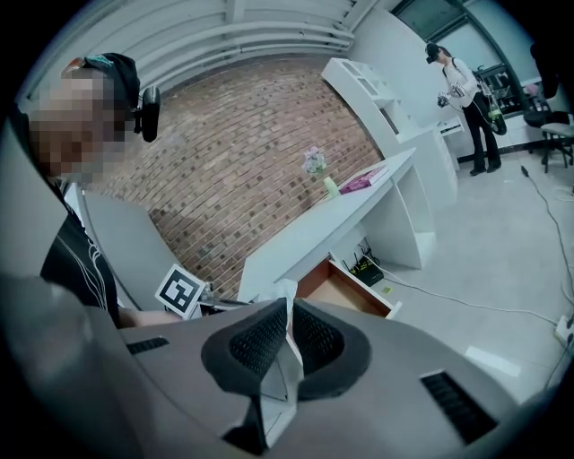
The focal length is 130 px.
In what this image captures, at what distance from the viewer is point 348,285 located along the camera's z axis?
0.517 metres

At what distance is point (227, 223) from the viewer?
933 mm

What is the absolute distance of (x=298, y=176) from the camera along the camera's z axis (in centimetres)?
107.3

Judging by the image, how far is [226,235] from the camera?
36.78 inches

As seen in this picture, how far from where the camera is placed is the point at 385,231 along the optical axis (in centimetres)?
87.9

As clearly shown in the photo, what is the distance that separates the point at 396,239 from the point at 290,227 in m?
0.780

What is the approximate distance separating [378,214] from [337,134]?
947 millimetres

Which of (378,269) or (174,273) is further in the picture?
(378,269)

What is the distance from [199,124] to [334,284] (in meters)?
1.493

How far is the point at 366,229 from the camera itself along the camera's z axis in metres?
1.045

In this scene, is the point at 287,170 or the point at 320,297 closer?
the point at 320,297

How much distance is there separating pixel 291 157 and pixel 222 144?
570mm

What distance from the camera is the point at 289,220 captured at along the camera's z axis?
3.482ft

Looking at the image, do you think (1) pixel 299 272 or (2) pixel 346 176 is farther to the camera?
(2) pixel 346 176

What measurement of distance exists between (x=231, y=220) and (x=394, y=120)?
251.7 cm

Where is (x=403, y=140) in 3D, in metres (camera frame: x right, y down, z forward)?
(1.206, -0.950, 1.016)

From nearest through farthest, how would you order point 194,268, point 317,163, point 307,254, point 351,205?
point 307,254, point 351,205, point 317,163, point 194,268

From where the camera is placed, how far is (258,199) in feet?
3.256

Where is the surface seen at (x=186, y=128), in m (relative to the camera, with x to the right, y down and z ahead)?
(-0.858, -0.840, 0.797)

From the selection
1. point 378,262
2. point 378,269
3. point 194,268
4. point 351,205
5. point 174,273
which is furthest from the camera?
point 378,262

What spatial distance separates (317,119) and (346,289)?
1.479 metres

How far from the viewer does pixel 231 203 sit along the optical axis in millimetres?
938

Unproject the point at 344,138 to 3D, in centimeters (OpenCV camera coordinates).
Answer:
(58.5, -96.4, 120.7)
